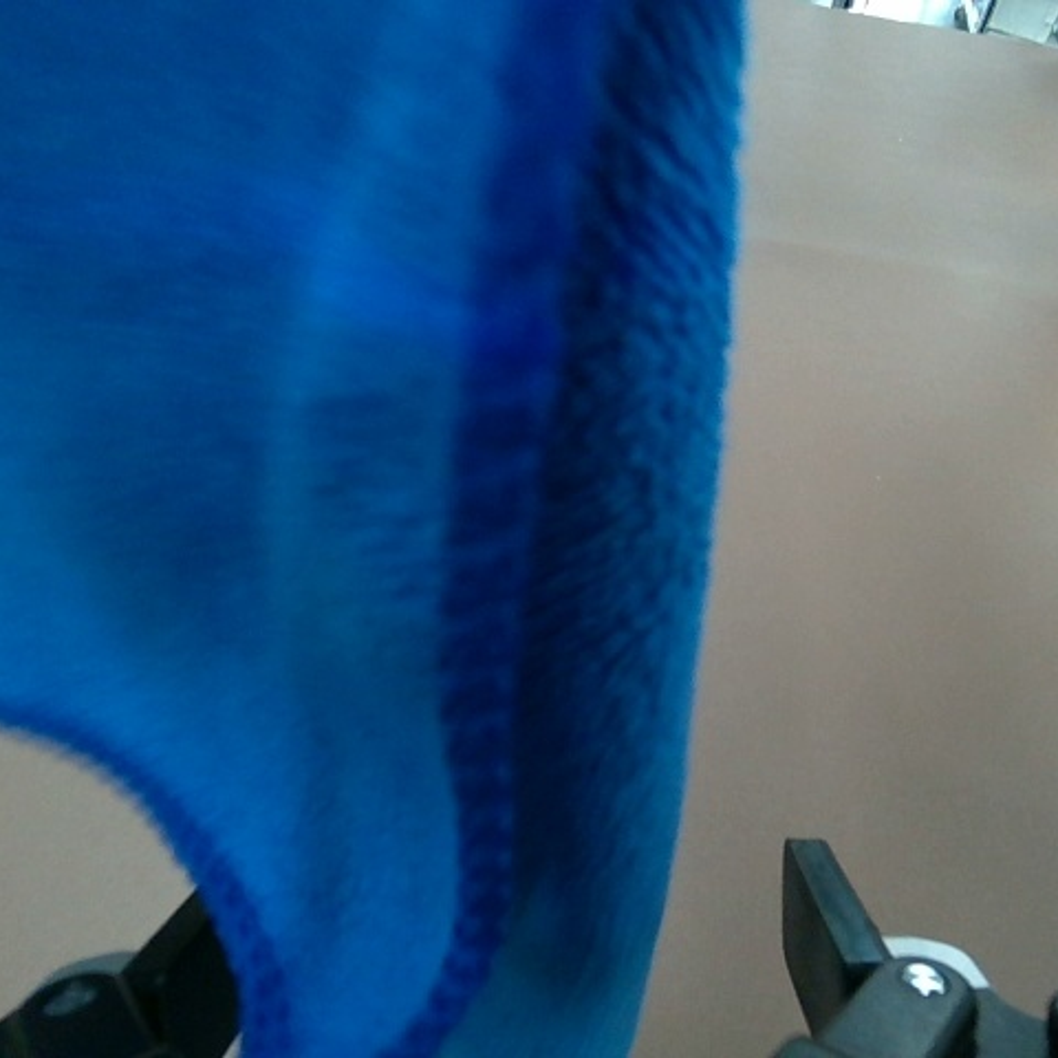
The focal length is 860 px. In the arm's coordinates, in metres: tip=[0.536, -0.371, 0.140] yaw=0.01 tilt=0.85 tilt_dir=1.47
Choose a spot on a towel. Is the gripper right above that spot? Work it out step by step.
Towel: pixel (320, 441)
Spot straight below the gripper: (535, 861)
Offset right in the picture: about -0.040 m
Offset up in the picture: about 0.038 m
Picture right, in the arm's axes = (cos(yaw), sin(yaw)) = (cos(0.01), sin(0.01)) = (1.000, 0.010)
Picture up, in the arm's axes = (-sin(yaw), cos(yaw)) = (-0.010, 1.000)
Move = offset right * picture right + offset up * picture up = -0.040 * (1.000, 0.010) + 0.038 * (-0.010, 1.000) = (-0.040, 0.038) m
Target = tip + move = (0.536, -0.371) + (-0.040, 0.038) = (0.496, -0.333) m
Distance to move = sqrt((-0.040)^2 + 0.038^2) = 0.055 m
Lined up (within 0.02 m)? 0.055 >= 0.02, so no
